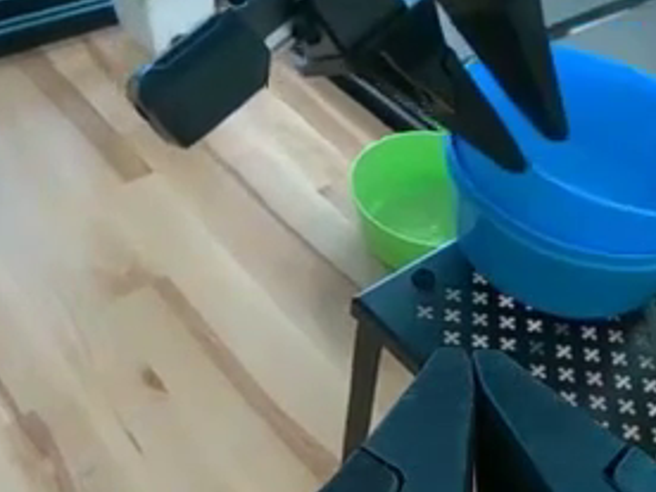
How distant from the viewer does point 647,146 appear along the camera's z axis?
13.31 inches

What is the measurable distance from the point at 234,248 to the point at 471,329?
271 mm

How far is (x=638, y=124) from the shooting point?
33.8cm

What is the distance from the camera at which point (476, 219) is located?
0.304 metres

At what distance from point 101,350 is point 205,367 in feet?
0.209

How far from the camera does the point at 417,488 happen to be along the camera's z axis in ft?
0.216

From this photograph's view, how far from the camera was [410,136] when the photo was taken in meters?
0.567

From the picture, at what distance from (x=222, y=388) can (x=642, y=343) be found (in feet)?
0.828

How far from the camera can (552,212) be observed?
0.266 metres

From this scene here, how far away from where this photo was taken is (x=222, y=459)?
432mm

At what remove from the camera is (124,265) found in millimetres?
530

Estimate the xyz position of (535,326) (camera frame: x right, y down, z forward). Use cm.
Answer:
(8.5, 3.3, 30.8)

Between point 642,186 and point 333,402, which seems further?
point 333,402

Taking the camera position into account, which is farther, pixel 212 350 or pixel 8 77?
pixel 8 77

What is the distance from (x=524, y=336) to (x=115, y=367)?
266mm

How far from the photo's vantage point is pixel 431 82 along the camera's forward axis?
232mm

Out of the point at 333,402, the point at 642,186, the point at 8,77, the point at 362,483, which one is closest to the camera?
the point at 362,483

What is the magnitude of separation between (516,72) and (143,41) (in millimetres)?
515

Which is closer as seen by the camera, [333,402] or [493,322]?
[493,322]

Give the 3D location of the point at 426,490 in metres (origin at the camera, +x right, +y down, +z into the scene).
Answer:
(0.009, 0.021, 0.066)

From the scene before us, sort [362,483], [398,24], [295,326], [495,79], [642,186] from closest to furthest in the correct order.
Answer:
[362,483], [398,24], [495,79], [642,186], [295,326]

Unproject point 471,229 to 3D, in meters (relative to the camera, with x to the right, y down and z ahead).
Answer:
(0.059, -0.007, 0.311)

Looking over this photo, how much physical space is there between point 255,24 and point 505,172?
10.7 cm
